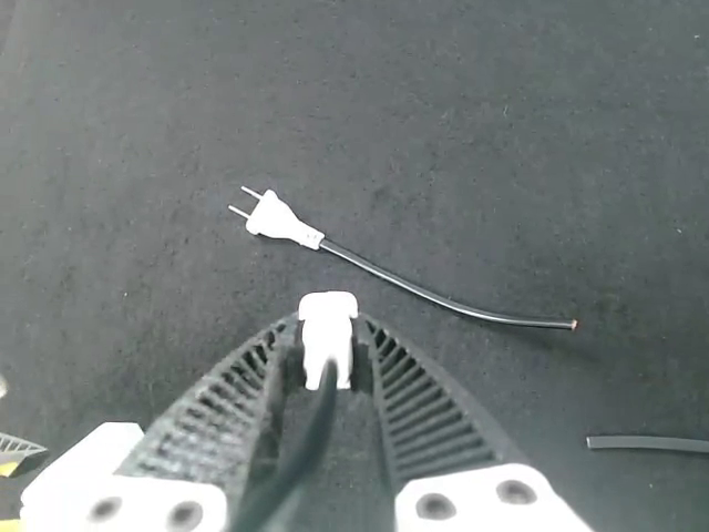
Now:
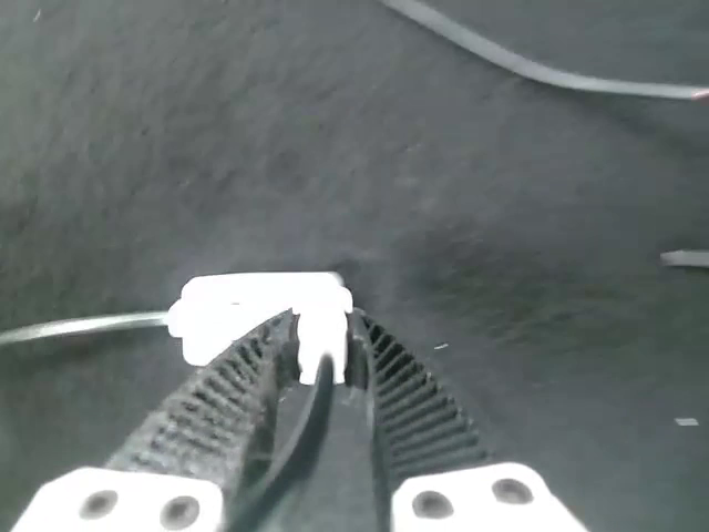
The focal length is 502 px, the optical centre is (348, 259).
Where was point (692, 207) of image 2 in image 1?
[594, 407]
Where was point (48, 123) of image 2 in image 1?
[124, 367]
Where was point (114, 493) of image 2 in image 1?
on the gripper
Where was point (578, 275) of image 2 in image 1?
hidden
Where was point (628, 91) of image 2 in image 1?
[532, 325]
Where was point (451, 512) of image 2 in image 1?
on the gripper
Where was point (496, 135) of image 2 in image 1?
[445, 360]
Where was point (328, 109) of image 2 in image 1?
hidden
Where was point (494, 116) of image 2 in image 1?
[442, 347]
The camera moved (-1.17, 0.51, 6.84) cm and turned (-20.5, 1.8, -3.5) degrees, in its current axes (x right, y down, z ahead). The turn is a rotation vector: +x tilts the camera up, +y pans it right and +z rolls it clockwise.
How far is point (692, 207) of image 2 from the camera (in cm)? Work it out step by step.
In image 1: (594, 407)
Lens distortion: small
With the camera's turn undone = (594, 407) rotated by (20.5, -1.8, 3.5) degrees = (561, 236)
Shift in x = 561 − 692 = -131 px
Pixels from centre = 561 − 348 = 213 px
Depth = (focal length × move right − pixels from centre × move ahead) ÷ shift = (502 × (-1.17) − 213 × 6.84) ÷ (-131) = (-587.34 − 1456.92) ÷ (-131) = -2044.26 ÷ (-131) = 15.6 cm
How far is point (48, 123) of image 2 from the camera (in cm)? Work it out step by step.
In image 1: (124, 367)
Lens distortion: small
With the camera's turn undone = (124, 367) rotated by (20.5, -1.8, 3.5) degrees = (106, 171)
Shift in x = 106 − 48 = 58 px
Pixels from centre = 106 − 348 = -242 px
Depth = (focal length × move right − pixels from centre × move ahead) ÷ shift = (502 × (-1.17) − (-242) × 6.84) ÷ 58 = (-587.34 − (-1655.28)) ÷ 58 = 1067.94 ÷ 58 = 18.4 cm
